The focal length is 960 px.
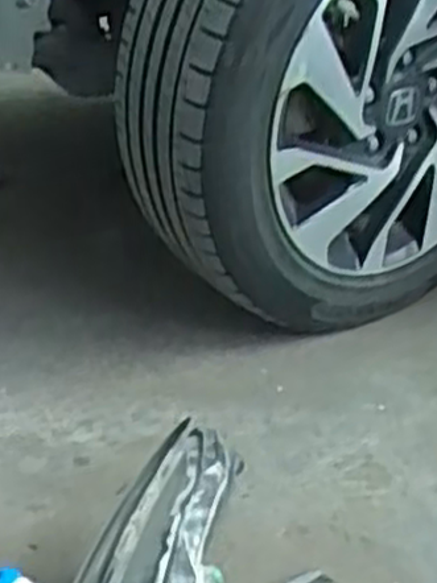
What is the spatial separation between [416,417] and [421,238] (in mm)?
309

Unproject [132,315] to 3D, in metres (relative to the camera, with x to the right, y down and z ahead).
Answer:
(-0.125, 0.037, 1.411)

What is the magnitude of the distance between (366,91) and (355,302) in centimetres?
27.0

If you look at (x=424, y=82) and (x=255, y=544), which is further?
(x=424, y=82)

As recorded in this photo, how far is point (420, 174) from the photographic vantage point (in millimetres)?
1307

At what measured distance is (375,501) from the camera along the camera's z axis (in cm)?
101.9

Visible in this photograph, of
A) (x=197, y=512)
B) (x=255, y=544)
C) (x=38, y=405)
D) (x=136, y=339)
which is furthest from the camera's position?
(x=136, y=339)

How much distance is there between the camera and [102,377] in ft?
4.22

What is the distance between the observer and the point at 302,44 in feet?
3.56

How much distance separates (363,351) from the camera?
1.32 m

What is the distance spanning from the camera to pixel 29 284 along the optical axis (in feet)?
5.01

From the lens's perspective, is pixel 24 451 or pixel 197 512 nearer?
pixel 197 512

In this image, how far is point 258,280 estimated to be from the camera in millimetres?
1190

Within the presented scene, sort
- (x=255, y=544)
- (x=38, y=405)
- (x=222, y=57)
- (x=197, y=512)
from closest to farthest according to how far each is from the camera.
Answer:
(x=197, y=512) → (x=255, y=544) → (x=222, y=57) → (x=38, y=405)

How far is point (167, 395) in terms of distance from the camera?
48.36 inches

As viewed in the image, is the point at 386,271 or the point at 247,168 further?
the point at 386,271

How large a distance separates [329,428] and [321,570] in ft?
0.85

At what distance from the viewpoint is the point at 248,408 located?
120.2 centimetres

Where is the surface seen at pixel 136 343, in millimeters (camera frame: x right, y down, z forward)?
(-116, 75, 1369)

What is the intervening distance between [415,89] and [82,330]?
1.857 feet

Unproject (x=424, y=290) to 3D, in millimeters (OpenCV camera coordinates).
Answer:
(297, 0, 1392)

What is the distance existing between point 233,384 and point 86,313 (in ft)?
0.94

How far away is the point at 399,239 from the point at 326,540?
51.1cm
